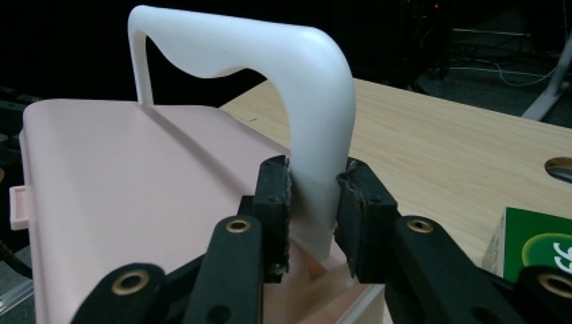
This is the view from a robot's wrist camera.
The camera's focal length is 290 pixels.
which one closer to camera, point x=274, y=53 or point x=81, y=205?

point x=274, y=53

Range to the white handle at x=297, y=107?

8.5 centimeters

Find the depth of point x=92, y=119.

21.2 centimeters

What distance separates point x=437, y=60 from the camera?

173.1 centimeters

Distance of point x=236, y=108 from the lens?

60.3 centimeters

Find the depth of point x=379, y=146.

42.9 centimeters

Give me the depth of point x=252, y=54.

9.0 centimeters

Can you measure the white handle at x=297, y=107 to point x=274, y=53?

1.7 centimeters

